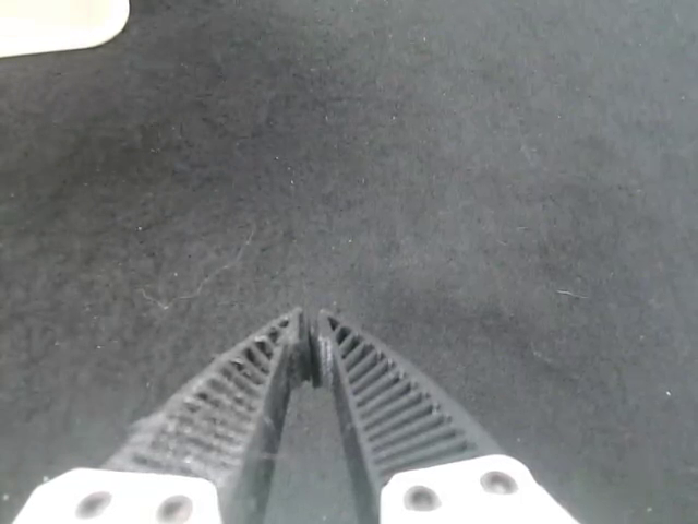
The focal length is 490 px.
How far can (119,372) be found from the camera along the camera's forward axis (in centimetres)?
16.2

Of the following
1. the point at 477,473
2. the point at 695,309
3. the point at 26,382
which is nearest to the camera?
the point at 477,473

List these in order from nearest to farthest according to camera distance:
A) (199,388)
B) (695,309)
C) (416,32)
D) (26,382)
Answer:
(199,388) < (26,382) < (695,309) < (416,32)

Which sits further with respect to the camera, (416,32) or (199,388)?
(416,32)

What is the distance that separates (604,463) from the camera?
16.4 centimetres

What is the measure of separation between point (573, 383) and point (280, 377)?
0.11 m

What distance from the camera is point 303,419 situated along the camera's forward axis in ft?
0.53

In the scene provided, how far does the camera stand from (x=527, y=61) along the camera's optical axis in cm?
21.6

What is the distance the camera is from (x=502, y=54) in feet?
0.71

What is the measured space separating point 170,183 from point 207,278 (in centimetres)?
4.0

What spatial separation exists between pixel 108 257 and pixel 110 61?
0.275 ft

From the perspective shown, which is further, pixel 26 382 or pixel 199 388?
pixel 26 382

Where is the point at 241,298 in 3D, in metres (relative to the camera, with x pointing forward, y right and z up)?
(0.173, -0.035, -0.015)

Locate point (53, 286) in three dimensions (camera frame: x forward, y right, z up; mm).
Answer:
(169, -98, -11)

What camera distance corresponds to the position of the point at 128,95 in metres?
0.20

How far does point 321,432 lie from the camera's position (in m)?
0.16

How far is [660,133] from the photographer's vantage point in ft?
0.69

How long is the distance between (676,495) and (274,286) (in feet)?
0.50

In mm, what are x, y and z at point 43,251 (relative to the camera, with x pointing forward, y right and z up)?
(173, -105, 1)

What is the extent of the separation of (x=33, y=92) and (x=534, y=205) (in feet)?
0.66

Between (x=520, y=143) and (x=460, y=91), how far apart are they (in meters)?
0.03

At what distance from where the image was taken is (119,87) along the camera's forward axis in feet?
0.65

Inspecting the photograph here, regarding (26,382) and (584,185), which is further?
(584,185)
